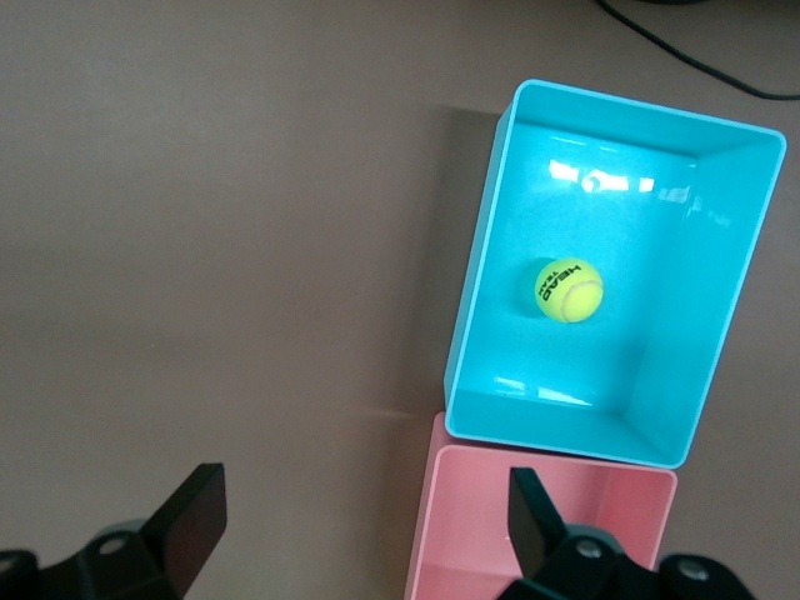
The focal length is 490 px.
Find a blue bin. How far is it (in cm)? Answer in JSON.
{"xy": [651, 193], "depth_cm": 51.4}
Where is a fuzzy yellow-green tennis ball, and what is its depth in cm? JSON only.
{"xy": [568, 284], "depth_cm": 46.5}
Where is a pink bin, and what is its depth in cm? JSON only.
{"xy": [463, 556], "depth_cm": 58.7}
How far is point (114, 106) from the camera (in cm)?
47.6
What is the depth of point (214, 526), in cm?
14.2
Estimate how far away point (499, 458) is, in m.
0.564
